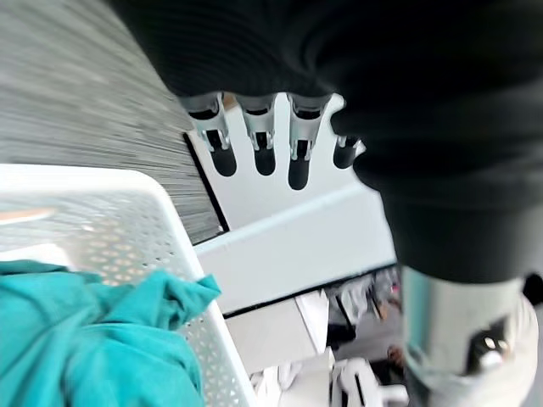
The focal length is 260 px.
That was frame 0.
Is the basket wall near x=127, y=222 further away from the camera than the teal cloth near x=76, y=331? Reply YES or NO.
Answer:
YES.
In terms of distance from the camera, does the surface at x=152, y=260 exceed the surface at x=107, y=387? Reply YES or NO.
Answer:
YES.
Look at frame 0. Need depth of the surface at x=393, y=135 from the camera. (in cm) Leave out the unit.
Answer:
6
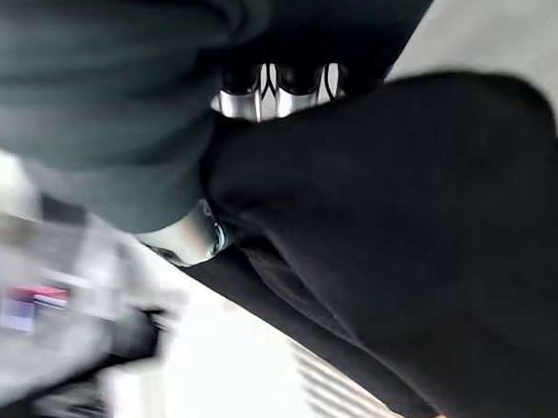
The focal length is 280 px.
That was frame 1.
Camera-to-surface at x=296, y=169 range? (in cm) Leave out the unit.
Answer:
7
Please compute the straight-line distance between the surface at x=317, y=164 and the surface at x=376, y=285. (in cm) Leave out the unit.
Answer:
3
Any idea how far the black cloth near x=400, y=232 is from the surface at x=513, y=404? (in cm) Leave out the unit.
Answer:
4
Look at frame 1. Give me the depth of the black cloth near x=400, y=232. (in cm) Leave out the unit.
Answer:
7
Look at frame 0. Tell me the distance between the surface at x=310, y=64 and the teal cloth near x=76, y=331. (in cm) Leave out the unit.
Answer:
19
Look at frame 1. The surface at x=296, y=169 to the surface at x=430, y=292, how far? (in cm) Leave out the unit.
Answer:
4
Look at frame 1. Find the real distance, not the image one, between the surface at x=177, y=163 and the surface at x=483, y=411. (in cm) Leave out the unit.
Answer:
9
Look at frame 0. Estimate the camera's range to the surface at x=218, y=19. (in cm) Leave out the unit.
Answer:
6
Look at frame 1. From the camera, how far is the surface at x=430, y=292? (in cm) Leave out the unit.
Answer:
7
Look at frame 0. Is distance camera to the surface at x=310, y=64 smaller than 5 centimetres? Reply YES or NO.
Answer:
NO.
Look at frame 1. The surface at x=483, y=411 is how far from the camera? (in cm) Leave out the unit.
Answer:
6
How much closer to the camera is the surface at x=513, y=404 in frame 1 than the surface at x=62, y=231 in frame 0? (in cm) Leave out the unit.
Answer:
18
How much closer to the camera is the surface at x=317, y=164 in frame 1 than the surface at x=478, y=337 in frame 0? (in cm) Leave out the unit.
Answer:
4
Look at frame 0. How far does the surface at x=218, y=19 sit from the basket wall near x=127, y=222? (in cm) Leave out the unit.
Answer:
26
